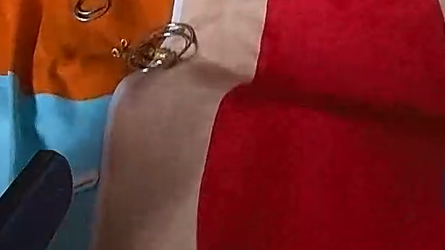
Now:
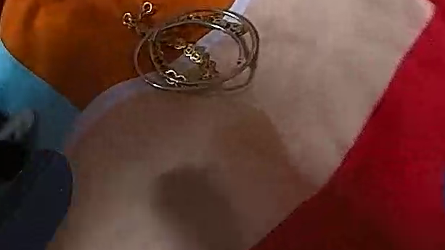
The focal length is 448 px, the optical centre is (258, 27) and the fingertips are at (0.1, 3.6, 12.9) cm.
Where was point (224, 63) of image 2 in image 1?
[179, 48]
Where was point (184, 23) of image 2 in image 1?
[148, 40]
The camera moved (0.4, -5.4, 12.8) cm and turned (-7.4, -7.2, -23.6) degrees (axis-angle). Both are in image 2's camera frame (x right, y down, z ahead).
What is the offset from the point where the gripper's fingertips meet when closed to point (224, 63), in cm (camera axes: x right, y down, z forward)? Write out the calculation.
Match in image 1: (179, 48)
Lens distortion: small
Corrected for the turn = (179, 48) rotated by (7.4, 7.2, 23.6) degrees = (244, -30)
Parallax in y = -30 - 63 = -93 px
Pixels from centre = -30 - 27 = -57 px
Depth = (focal length * move down - pixels from centre * move ahead) / parallax = (448 * (-5.4) - (-57) * 12.8) / (-93) = (-2419.2 - (-729.6)) / (-93) = -1689.6 / (-93) = 18.2 cm
Right of the camera = (x - centre x) * depth / focal length = (224 - 258) * 18.2 / 448 = -1.4 cm
Down from the camera = (y - centre y) * depth / focal length = (63 - 27) * 18.2 / 448 = 1.5 cm
From the fingertips = (right, down, depth) - fingertips = (-1.4, 1.5, 18.2) - (0.1, 3.6, 12.9) = (-1.5, -2.1, 5.3) cm
Between the fingers? no
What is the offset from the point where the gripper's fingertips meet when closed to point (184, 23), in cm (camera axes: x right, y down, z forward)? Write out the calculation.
Match in image 1: (148, 40)
Lens distortion: small
Corrected for the turn = (148, 40) rotated by (7.4, 7.2, 23.6) degrees = (220, -49)
Parallax in y = -49 - 23 = -72 px
Pixels from centre = -49 - 27 = -76 px
Depth = (focal length * move down - pixels from centre * move ahead) / parallax = (448 * (-5.4) - (-76) * 12.8) / (-72) = (-2419.2 - (-972.8)) / (-72) = -1446.4 / (-72) = 20.1 cm
Right of the camera = (x - centre x) * depth / focal length = (184 - 258) * 20.1 / 448 = -3.3 cm
Down from the camera = (y - centre y) * depth / focal length = (23 - 27) * 20.1 / 448 = -0.2 cm
From the fingertips = (right, down, depth) - fingertips = (-3.3, -0.2, 20.1) - (0.1, 3.6, 12.9) = (-3.4, -3.8, 7.2) cm
Between the fingers? no
